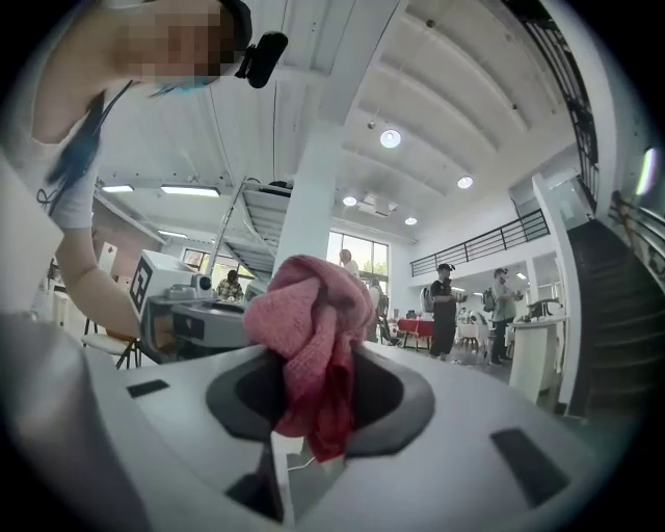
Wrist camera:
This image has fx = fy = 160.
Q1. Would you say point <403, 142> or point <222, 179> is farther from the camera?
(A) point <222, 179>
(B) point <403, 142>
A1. B

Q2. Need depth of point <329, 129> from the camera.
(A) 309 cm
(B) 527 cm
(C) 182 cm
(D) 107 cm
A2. D

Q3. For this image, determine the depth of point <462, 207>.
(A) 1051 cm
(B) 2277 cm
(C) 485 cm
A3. C

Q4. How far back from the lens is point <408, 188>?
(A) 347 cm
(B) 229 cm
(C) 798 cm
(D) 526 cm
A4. D

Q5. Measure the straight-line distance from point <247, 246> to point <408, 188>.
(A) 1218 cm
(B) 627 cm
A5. B

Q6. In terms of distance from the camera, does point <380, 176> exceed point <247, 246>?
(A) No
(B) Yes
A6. B

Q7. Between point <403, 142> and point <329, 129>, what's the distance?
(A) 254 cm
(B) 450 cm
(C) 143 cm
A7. B

